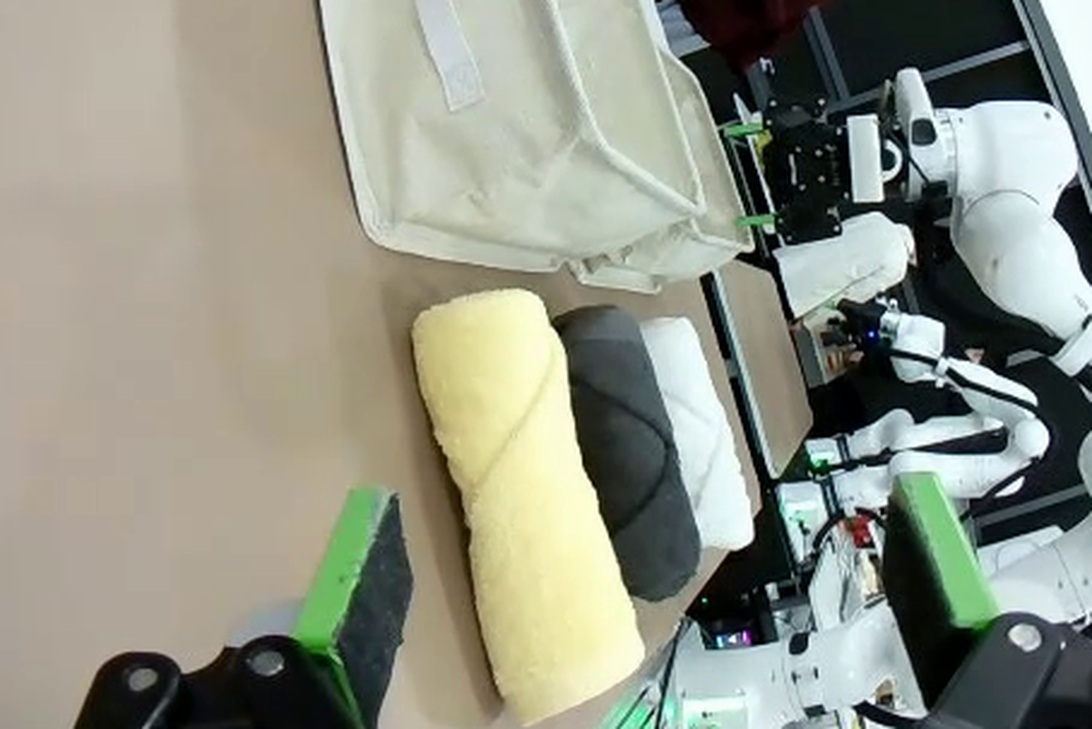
Question: Is the yellow towel at (552, 600) too wide for the jaws at an opening of 3.6 cm?
Answer: yep

Question: To reach the yellow towel at (552, 600), which vertical direction in the picture must the dark grey towel at (616, 395) travel?
Answer: down

Question: The yellow towel at (552, 600) is fixed in place. Closer to the camera or farther from it: which way does the dark grey towel at (616, 395) have to go to reach it?
Answer: closer

